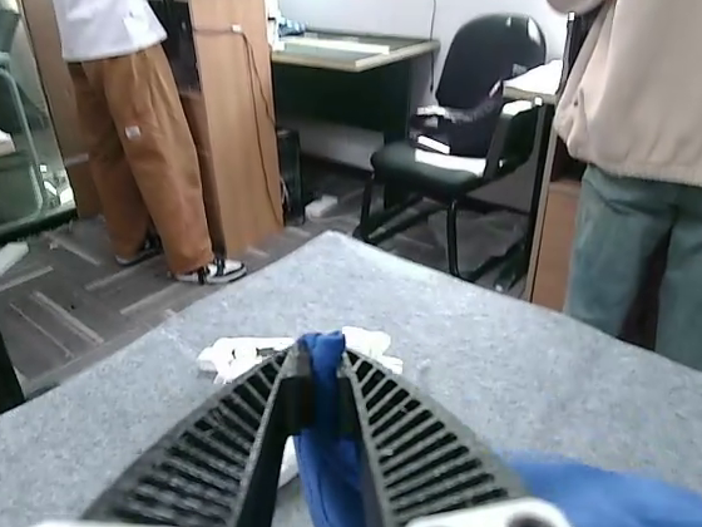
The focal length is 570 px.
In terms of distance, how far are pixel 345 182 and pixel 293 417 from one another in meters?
2.643

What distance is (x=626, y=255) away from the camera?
1029 mm

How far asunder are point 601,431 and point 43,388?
62.66 inches

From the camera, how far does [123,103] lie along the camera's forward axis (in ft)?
5.760

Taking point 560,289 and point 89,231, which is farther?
point 89,231

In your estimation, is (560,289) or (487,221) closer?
(560,289)

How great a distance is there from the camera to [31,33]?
2.170m

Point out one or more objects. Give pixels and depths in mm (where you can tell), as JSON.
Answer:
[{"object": "shirt", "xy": [614, 516]}, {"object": "white cloth", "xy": [231, 356], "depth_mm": 550}]

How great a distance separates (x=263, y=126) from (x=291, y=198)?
0.388m

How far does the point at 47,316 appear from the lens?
1.938m

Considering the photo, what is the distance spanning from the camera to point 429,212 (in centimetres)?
243.6

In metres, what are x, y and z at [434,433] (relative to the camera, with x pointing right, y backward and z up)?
(0.014, -0.098, -0.029)

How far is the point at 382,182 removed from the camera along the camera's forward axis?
2093 millimetres

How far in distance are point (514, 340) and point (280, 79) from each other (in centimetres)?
218.0

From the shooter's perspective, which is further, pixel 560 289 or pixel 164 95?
pixel 164 95

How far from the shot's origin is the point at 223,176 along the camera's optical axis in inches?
81.34

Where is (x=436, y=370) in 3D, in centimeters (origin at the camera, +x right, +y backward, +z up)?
(8.5, -56.7, -10.6)

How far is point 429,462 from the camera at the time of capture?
0.091 m
